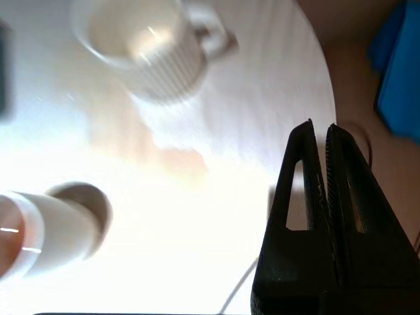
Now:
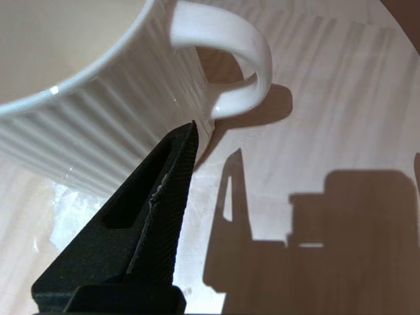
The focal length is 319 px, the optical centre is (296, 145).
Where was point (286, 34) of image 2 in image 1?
[223, 4]
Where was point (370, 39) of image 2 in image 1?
out of view
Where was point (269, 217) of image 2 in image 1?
[238, 97]
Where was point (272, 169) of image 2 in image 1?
[234, 76]
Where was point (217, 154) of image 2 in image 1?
[206, 75]
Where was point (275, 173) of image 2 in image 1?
[236, 77]
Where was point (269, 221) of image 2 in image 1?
[238, 99]
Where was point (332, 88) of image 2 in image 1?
[255, 29]
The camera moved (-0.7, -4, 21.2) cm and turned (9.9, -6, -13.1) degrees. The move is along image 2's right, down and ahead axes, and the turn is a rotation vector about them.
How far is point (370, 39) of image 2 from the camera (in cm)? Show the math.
Same point in image 1: out of view, so can't triangulate
Depth ~ 22.8 cm
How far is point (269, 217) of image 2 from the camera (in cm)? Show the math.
Same point in image 1: (238, 97)
Lens distortion: small
Without the rotation = (238, 97) rotated by (-9.9, 6, 13.1) degrees = (278, 144)
Parallax in y = 144 - 217 = -73 px
Pixels from centre = 144 - 145 = -1 px
Depth = (focal length * move down - pixels from centre * move ahead) / parallax = (319 * (-4) - (-1) * 21.2) / (-73) = (-1276 - (-21.2)) / (-73) = -1254.8 / (-73) = 17.2 cm
